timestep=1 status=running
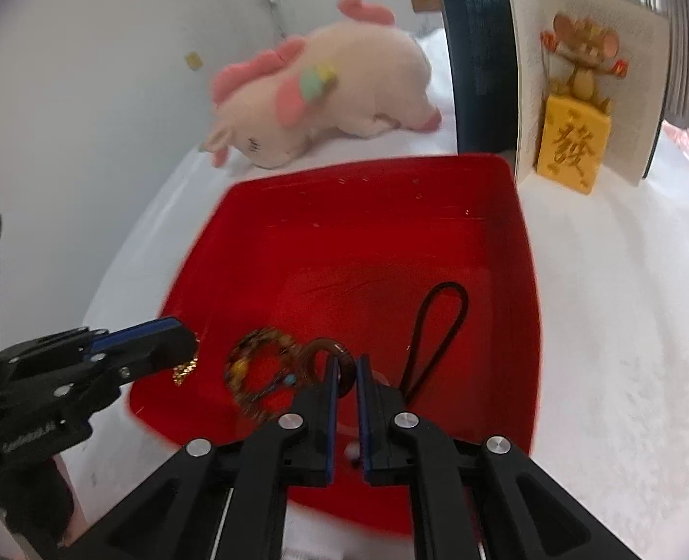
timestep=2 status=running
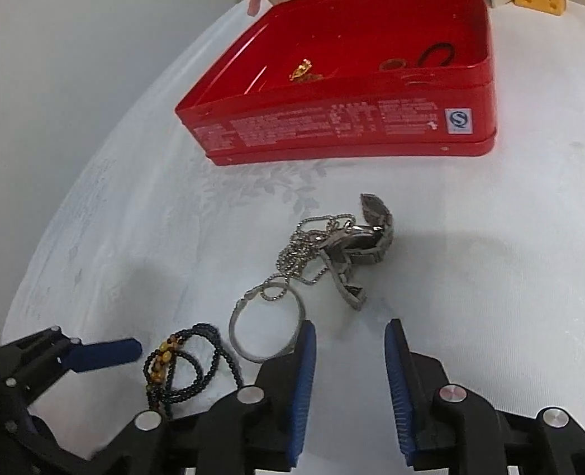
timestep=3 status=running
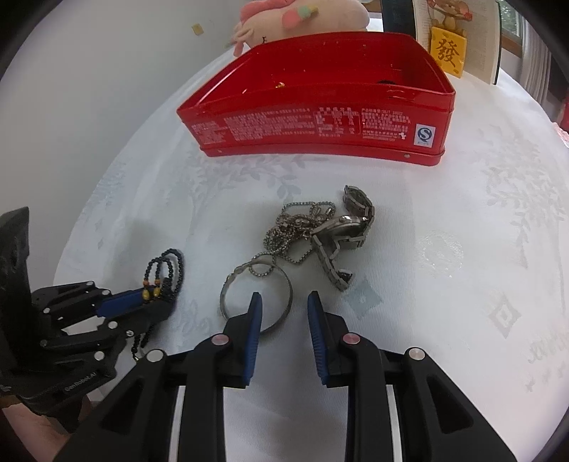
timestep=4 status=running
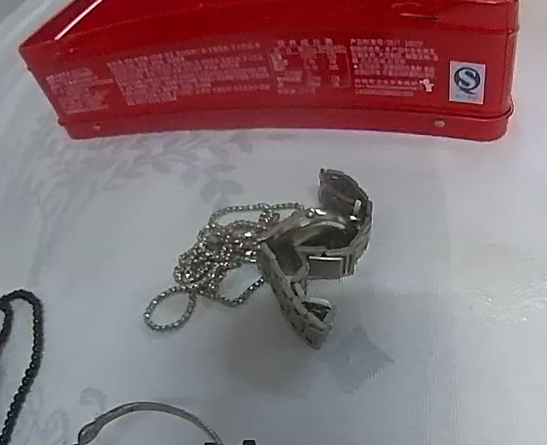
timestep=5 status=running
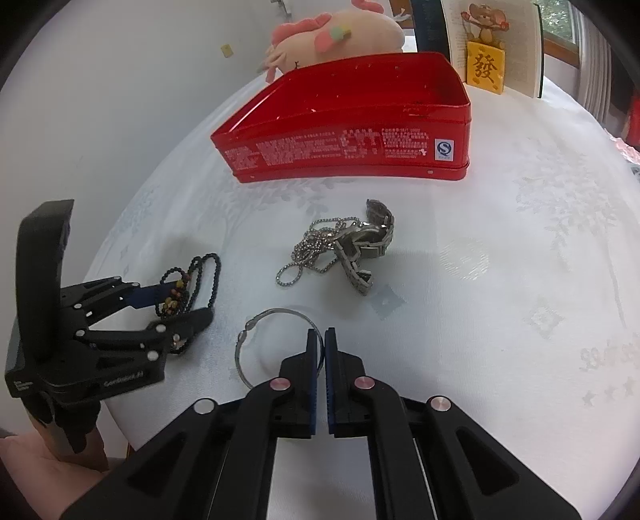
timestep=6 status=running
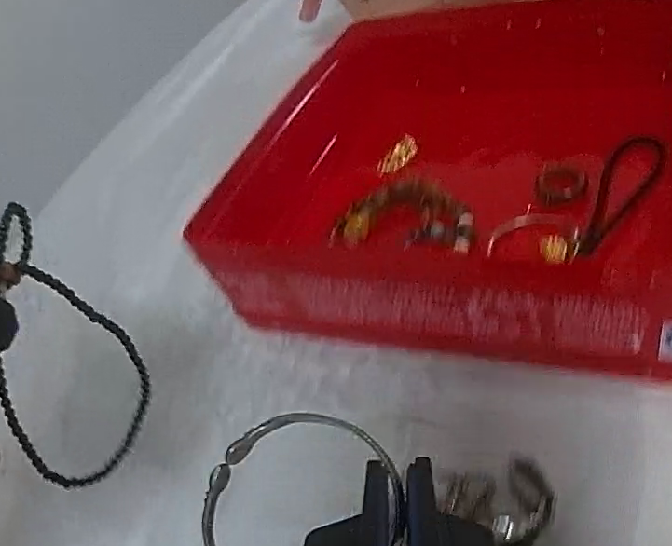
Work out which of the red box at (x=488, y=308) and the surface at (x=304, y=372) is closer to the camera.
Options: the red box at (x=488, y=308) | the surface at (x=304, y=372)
the red box at (x=488, y=308)
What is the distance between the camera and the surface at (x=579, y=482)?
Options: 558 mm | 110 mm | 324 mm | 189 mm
189 mm
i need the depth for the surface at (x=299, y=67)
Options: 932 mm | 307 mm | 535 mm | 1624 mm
535 mm
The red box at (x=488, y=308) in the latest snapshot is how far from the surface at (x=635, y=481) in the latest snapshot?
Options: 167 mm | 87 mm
87 mm
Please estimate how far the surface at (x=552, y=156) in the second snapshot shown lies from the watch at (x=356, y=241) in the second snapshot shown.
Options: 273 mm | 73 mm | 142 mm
142 mm
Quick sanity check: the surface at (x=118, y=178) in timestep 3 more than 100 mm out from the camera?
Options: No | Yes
Yes
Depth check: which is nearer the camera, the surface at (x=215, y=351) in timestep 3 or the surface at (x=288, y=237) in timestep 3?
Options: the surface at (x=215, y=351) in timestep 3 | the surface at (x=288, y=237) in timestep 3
the surface at (x=215, y=351) in timestep 3
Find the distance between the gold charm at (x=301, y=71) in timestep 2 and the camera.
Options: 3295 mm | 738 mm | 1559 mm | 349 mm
349 mm
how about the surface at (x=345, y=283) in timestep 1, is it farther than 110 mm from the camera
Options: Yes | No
Yes
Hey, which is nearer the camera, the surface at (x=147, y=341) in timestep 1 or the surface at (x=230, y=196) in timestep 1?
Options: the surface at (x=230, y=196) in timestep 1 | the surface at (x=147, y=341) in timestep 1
the surface at (x=147, y=341) in timestep 1
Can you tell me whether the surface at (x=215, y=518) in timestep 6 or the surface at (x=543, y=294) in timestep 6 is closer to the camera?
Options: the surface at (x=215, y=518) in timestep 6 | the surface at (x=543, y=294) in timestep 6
the surface at (x=543, y=294) in timestep 6
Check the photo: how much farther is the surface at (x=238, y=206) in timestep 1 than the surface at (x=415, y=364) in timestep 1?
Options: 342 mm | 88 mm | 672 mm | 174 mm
88 mm
